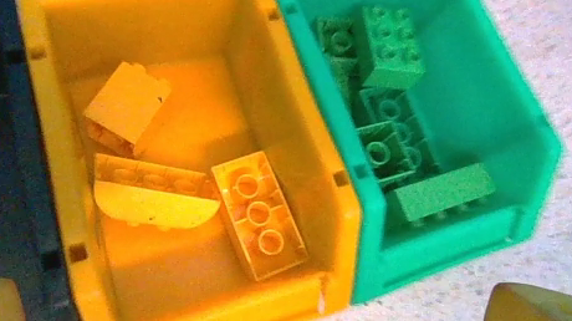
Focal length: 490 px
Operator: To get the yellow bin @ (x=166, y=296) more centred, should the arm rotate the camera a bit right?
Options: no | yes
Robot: no
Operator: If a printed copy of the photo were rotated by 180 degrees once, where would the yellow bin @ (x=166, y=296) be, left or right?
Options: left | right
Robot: right
